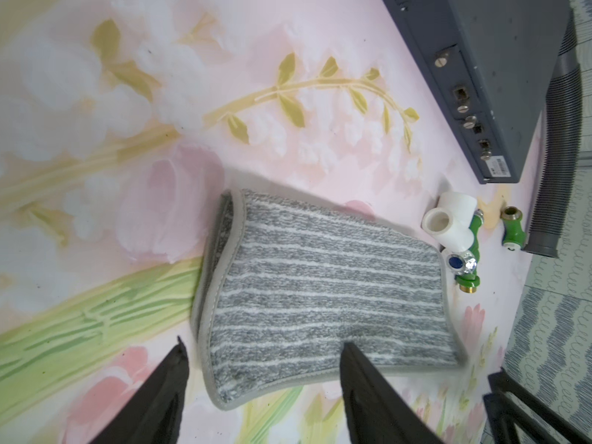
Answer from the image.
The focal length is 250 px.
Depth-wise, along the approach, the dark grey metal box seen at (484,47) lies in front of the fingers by 9.4 inches.
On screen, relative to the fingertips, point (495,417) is lower.
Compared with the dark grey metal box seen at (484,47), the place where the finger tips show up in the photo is lower.
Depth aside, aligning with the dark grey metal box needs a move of 8.9 inches right and 4.7 inches up.
